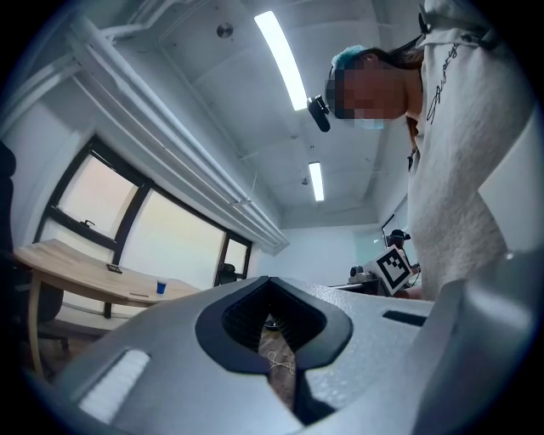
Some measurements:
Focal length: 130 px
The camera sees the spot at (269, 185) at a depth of 3.529 metres.
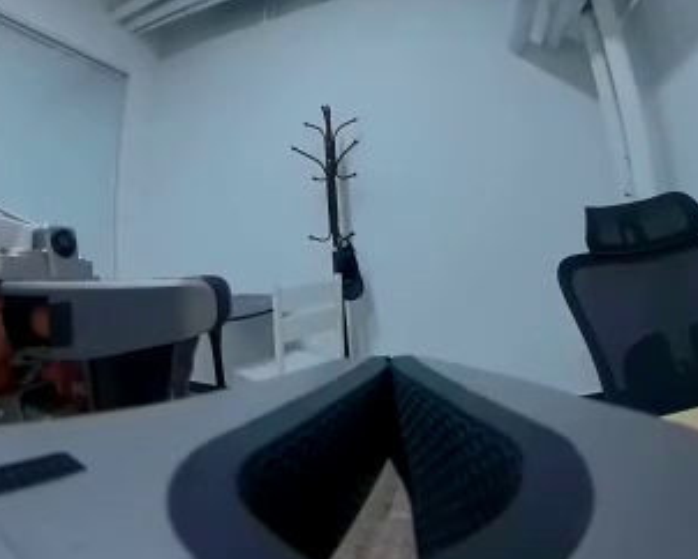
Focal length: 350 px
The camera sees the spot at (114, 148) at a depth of 2.166 metres.
